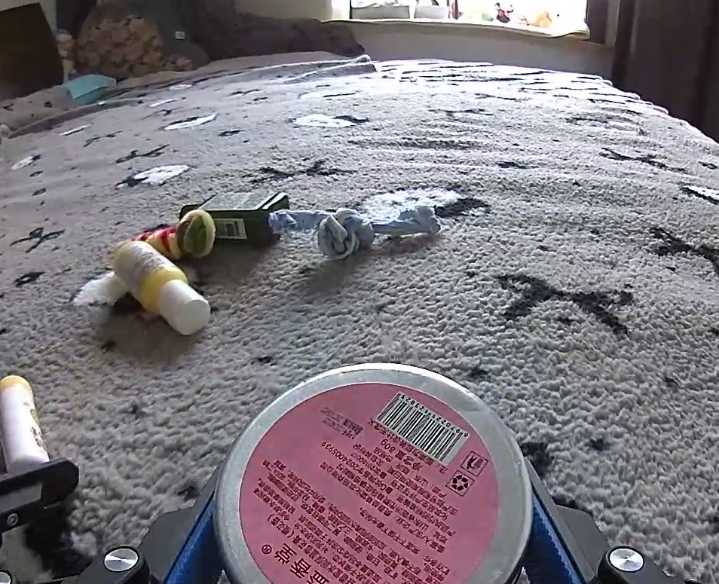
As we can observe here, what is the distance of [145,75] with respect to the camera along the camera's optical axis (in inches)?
58.38

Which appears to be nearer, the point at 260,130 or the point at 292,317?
the point at 292,317

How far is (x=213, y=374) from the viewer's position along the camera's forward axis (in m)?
0.211

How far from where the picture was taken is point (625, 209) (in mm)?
349

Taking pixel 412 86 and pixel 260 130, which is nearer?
pixel 260 130

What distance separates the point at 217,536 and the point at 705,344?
0.255 metres

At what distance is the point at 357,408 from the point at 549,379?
129mm

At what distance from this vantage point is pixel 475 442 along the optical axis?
8.9cm

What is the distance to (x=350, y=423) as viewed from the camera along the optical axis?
9.6 cm

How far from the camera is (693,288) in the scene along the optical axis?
256mm

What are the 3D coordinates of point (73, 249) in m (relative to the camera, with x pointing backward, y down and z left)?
(-0.349, -0.044, 0.247)

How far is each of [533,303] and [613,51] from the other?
1.641 metres

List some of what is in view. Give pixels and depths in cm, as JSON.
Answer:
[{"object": "pink label", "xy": [371, 509], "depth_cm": 8.2}]

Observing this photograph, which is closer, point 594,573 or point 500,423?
point 594,573

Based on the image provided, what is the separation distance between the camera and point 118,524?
141 millimetres

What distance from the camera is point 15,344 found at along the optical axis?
0.787 ft

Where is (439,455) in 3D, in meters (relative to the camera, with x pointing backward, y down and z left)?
(-0.088, 0.033, -0.016)

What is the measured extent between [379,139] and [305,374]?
36.4 cm
